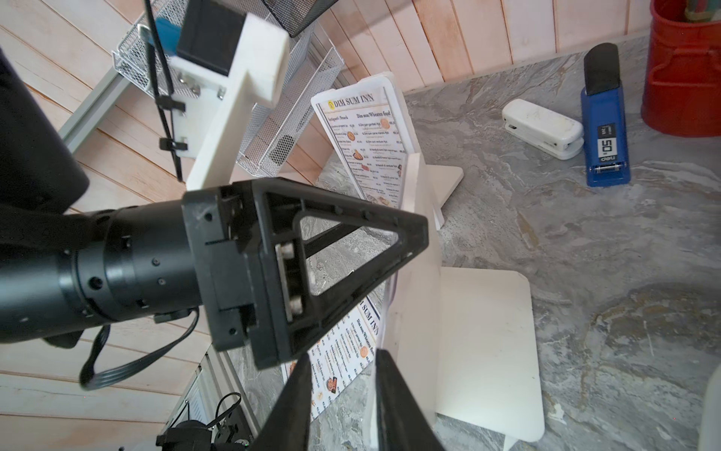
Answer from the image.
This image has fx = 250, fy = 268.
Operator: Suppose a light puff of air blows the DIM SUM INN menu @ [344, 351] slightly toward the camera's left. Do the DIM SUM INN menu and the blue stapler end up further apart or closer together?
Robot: Further apart
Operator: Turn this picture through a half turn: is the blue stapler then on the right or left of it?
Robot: Left
